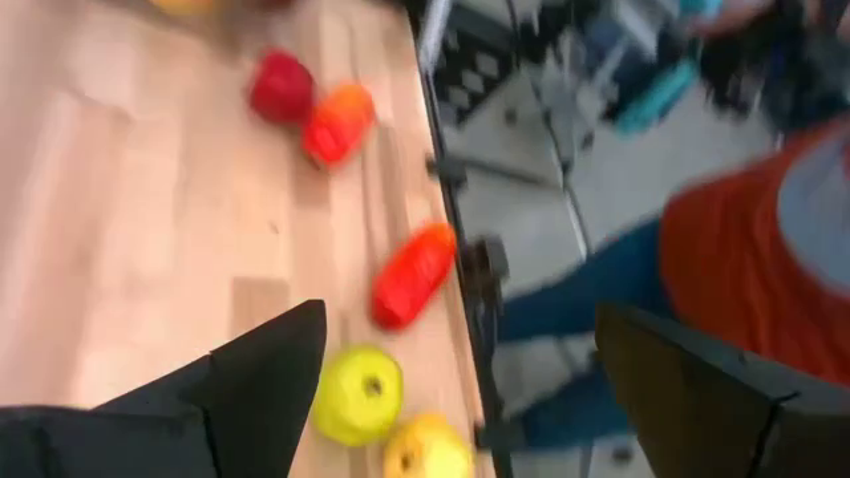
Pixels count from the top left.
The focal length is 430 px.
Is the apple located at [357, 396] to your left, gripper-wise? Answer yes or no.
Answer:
yes
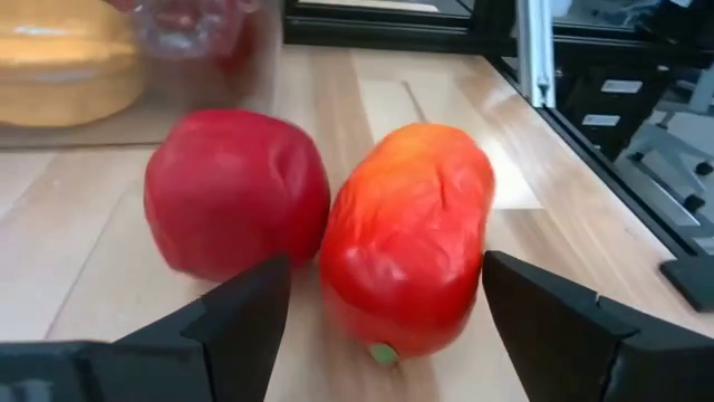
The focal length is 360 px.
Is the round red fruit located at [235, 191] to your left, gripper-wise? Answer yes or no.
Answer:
yes
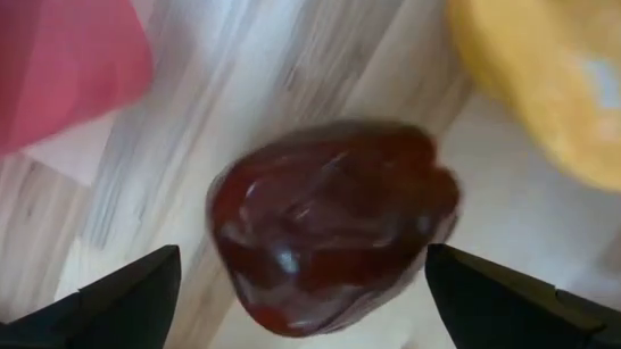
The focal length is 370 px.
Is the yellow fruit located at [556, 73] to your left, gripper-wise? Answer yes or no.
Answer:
no
